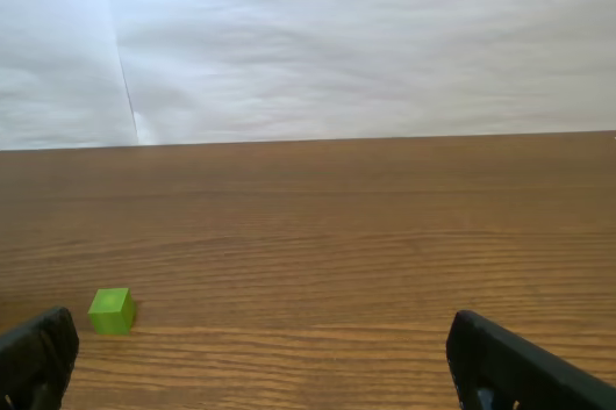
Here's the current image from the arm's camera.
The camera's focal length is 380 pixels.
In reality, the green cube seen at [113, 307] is 1.4 in wide.
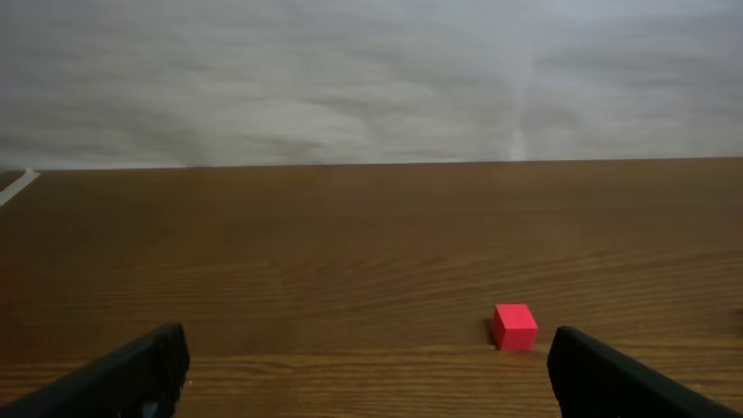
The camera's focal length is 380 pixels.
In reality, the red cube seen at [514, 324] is 1.4 in wide.
